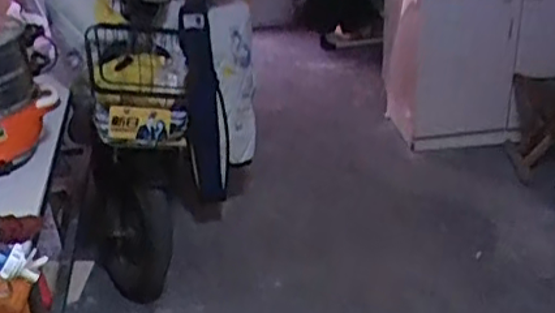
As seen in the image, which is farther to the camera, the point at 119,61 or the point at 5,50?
the point at 119,61

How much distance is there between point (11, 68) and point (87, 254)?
0.787m

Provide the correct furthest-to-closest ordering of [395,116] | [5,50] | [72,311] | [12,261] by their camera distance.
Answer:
1. [395,116]
2. [72,311]
3. [5,50]
4. [12,261]

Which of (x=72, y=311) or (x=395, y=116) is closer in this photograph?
(x=72, y=311)

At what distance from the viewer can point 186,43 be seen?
205.6cm

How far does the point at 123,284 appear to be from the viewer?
2.288 m

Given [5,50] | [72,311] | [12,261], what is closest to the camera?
[12,261]

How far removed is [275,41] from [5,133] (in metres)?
1.148

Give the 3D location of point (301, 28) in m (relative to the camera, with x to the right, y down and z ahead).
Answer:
(0.095, -0.511, 2.899)

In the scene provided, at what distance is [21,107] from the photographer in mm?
1780

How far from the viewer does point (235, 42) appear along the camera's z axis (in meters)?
2.211

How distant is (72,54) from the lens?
6.733ft

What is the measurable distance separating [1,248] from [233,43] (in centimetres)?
107.8

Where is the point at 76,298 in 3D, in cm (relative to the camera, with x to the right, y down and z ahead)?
(-63.4, 44.5, 225.0)

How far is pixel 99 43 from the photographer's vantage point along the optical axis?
1.930 meters

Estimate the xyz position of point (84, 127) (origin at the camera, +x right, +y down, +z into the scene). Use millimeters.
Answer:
(-637, -97, 2369)

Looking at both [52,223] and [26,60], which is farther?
[52,223]

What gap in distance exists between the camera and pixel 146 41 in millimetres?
1919

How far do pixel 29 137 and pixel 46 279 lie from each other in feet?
1.839

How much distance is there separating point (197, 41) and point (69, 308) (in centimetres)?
91.1

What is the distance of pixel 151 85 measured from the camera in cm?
179.1

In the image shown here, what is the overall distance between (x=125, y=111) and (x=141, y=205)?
49.5 cm

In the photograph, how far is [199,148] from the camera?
94.01 inches
